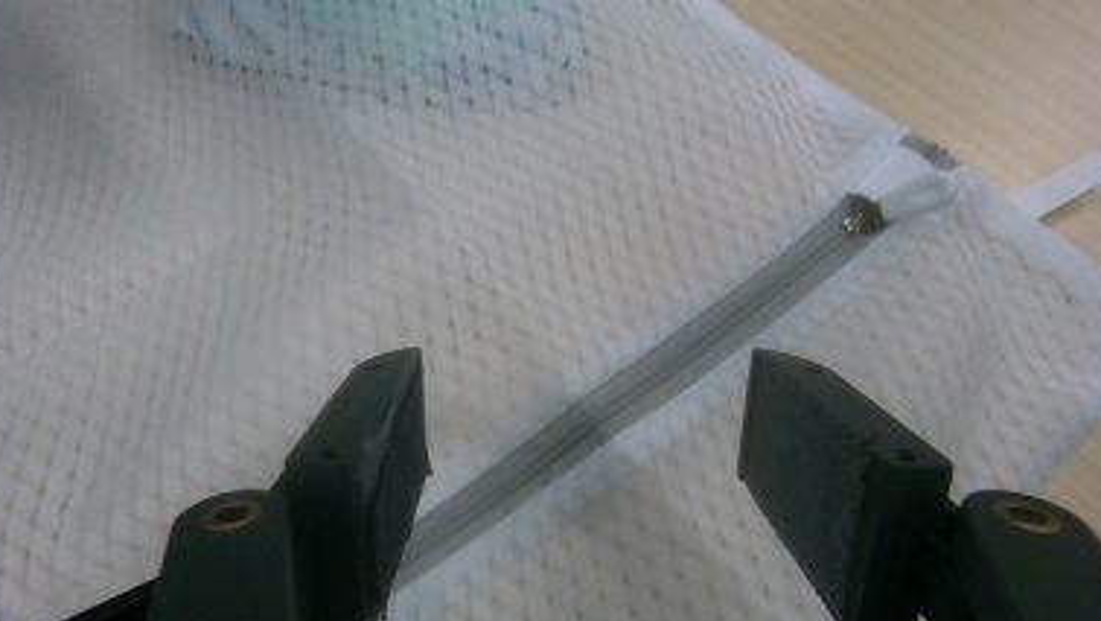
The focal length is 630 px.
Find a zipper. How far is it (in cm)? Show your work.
Location: (668, 374)
Edge pixels: (649, 351), (677, 392)
Apparent size = sqrt((677 - 649)^2 + (392 - 351)^2) = 50 px
Actual size ≈ 1.3 cm
Distance = focal length * actual size / apparent size = 630 * 1.3 / 50 = 16.4 cm
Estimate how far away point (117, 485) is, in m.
0.156
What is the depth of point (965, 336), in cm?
17.2
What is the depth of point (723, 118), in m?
0.204
